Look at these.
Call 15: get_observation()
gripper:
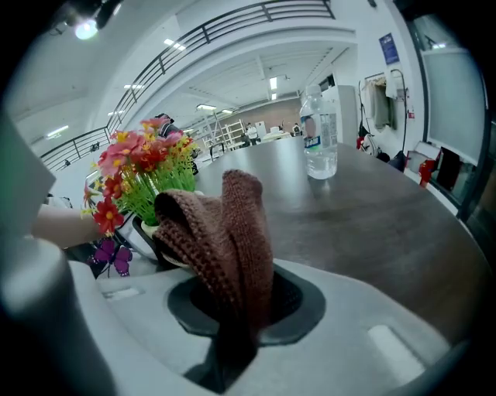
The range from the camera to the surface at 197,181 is 54.0 centimetres.
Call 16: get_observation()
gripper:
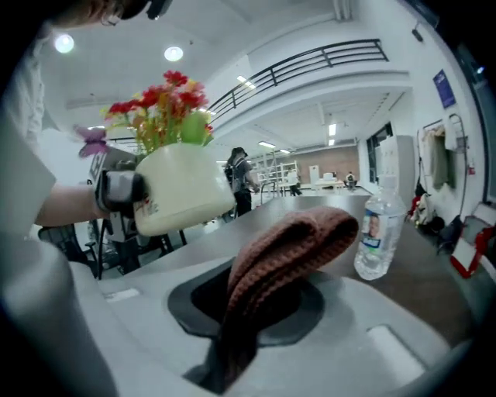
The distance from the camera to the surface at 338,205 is 61.6 centimetres.
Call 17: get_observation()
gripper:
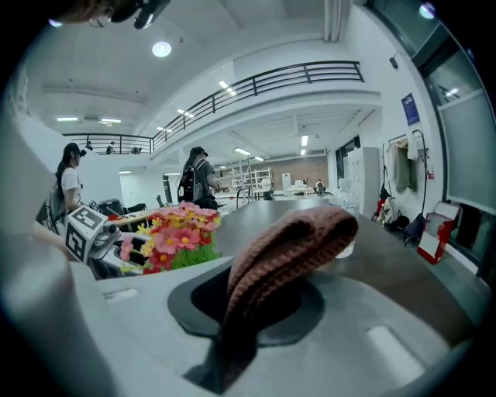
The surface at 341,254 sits 24.1 centimetres from the camera.
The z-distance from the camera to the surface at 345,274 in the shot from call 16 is 18.9 centimetres.
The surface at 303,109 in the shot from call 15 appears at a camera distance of 19.5 centimetres.
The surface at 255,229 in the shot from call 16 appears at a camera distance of 51.4 centimetres.
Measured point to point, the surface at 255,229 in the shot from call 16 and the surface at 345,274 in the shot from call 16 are 37.6 centimetres apart.
